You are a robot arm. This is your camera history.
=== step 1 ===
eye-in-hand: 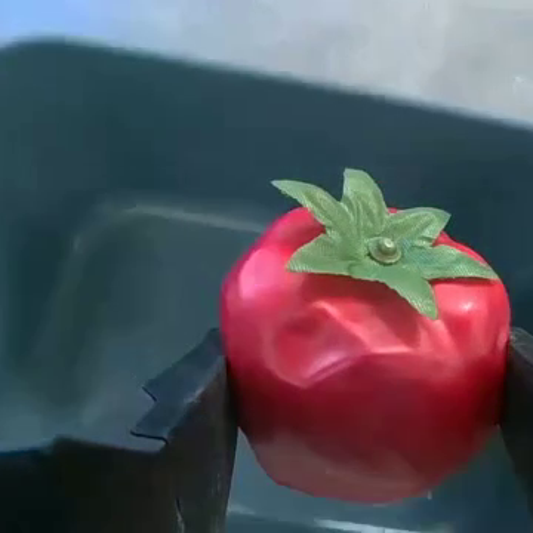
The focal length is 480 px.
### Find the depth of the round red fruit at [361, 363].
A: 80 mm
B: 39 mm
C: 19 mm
A

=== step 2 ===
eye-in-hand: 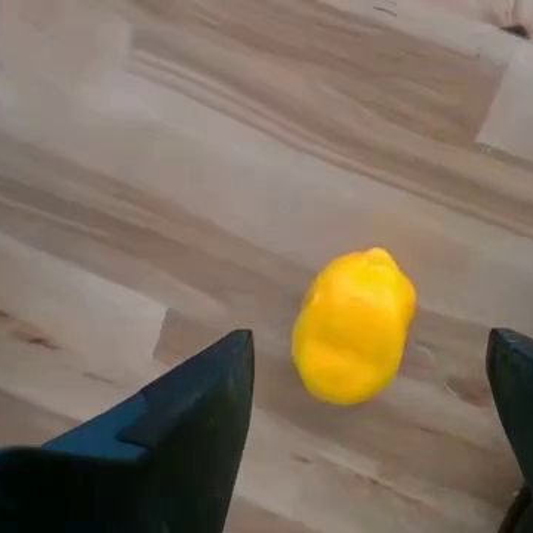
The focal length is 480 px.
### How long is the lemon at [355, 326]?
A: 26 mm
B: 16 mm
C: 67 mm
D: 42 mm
C

